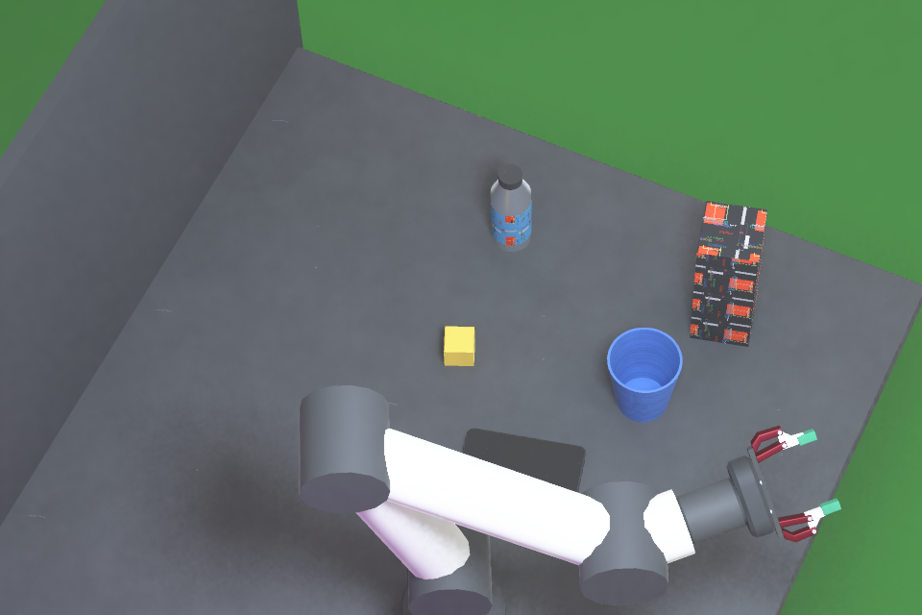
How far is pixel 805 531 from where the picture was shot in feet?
9.87

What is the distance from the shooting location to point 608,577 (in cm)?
295.8

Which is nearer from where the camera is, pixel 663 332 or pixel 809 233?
pixel 663 332

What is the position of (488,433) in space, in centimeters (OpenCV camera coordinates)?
(3.3, 15.3, 342.3)

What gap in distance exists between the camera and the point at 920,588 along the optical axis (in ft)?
14.00

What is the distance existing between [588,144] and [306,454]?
6.161 ft

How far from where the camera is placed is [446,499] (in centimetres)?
292.7

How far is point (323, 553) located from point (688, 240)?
0.62 m

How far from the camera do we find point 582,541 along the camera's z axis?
2961 millimetres

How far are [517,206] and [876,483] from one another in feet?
3.69

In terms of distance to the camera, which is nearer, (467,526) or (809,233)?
(467,526)

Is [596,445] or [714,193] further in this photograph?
[714,193]

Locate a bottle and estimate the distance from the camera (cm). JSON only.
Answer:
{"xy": [511, 209], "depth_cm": 347.9}

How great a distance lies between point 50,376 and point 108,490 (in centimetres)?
16.1

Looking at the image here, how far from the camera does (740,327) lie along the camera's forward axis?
3.44 metres

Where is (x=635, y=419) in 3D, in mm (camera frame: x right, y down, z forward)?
(212, 136, 3430)

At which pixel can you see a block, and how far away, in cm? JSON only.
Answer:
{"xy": [459, 346], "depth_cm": 345.3}

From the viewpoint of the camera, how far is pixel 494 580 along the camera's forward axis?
3.29m

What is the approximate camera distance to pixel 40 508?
3397 millimetres
